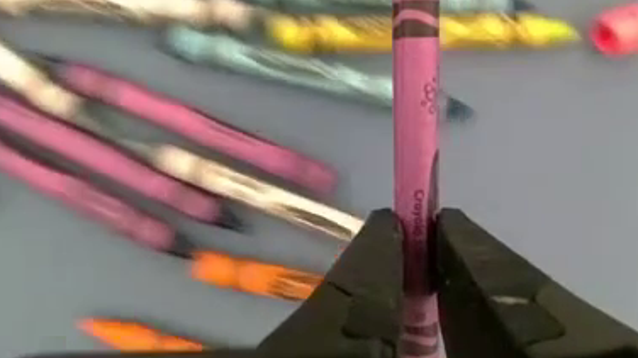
Input: how far apart the spot at pixel (543, 231) and the pink-purple crayon @ (413, 102)
Output: About 100 millimetres.
Input: How far off is the spot at pixel (525, 163) from the spot at pixel (487, 282)?
Output: ~107 millimetres
Input: I'd like the distance from the camera to the spot at pixel (90, 80).
Output: Maybe 156 millimetres.
Input: Compare the pink-purple crayon @ (413, 102) with the spot at pixel (543, 231): which one is closer to the camera?
Output: The pink-purple crayon @ (413, 102).
Input: For my depth test, please say which of the spot at pixel (168, 43) and the spot at pixel (487, 282) is the farther object.
Output: The spot at pixel (168, 43) is further.
